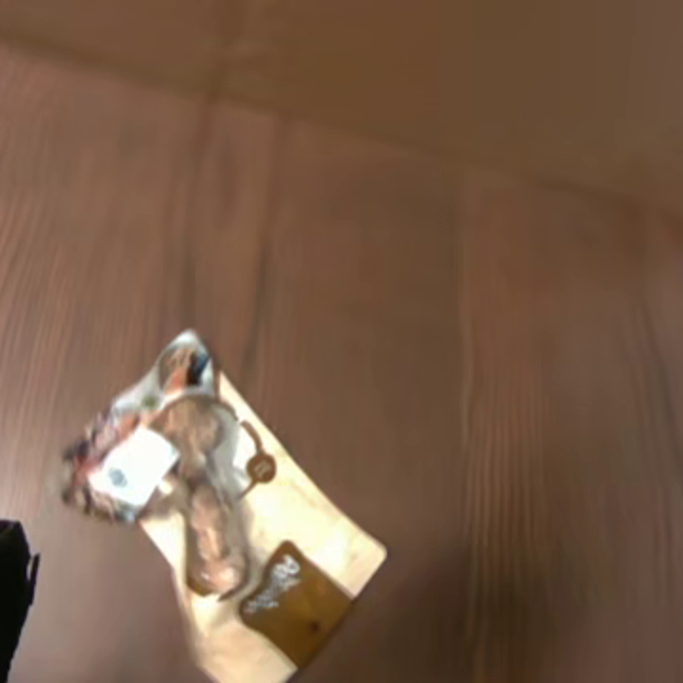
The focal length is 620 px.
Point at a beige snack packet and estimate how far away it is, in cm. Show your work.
Location: (179, 465)
Edge pixels: (112, 403), (323, 642)
Span in the image = sqrt((323 - 112)**2 + (642 - 403)**2) = 319 px
True span ~ 22.8 cm
Distance from the camera = focal length * true span / span in the image = 620 * 22.8 / 319 = 44.3 cm
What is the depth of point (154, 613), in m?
0.422
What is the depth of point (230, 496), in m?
0.447
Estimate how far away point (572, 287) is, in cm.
62.5
